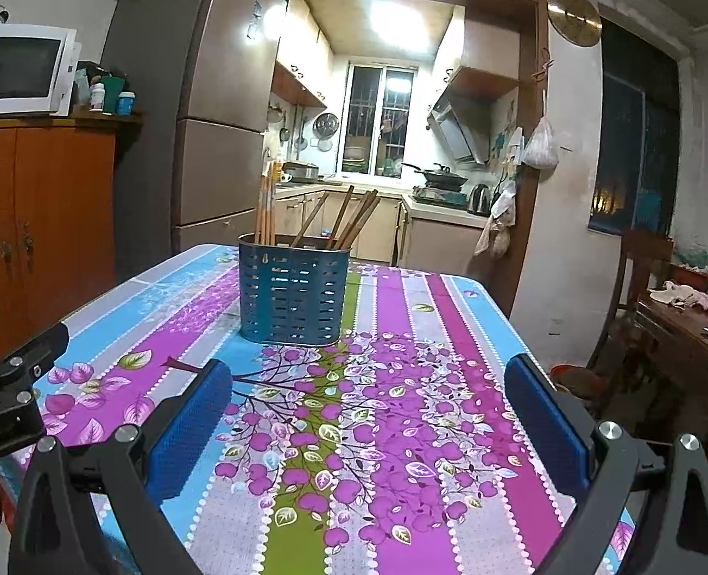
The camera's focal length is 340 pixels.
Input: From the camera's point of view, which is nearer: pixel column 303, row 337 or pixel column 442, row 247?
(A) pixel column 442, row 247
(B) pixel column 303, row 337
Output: B
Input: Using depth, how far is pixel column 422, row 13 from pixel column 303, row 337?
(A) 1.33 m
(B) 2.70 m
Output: B
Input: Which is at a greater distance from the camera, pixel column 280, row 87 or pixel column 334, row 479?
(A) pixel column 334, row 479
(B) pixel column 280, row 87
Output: B
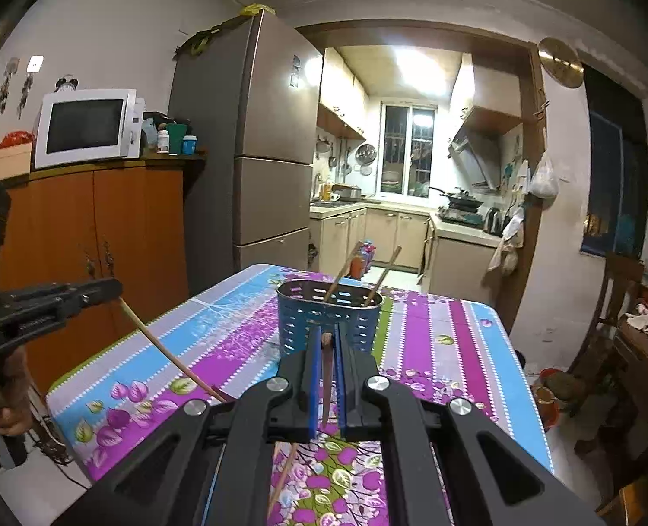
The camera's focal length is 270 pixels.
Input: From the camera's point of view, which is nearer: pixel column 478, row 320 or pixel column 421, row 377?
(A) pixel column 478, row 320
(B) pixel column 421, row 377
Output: B
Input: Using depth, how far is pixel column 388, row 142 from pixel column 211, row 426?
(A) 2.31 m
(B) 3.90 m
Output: B
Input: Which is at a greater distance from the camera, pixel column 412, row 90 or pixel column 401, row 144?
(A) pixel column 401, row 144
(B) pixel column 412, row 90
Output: A
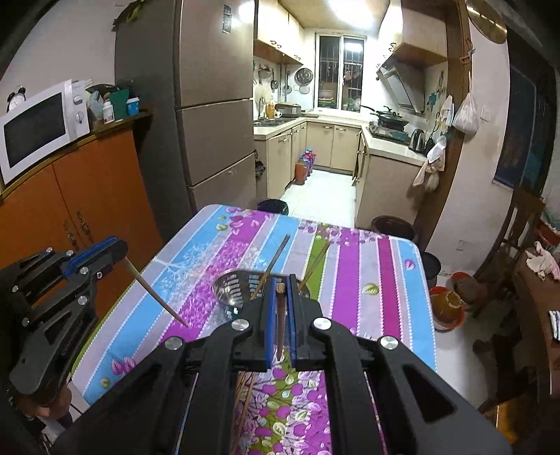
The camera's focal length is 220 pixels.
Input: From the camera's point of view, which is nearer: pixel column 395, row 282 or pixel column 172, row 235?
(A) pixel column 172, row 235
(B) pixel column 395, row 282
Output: B
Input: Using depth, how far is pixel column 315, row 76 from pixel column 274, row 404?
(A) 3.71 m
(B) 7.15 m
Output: A
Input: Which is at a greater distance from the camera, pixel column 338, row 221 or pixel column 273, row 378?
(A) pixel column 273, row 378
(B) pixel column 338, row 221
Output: B
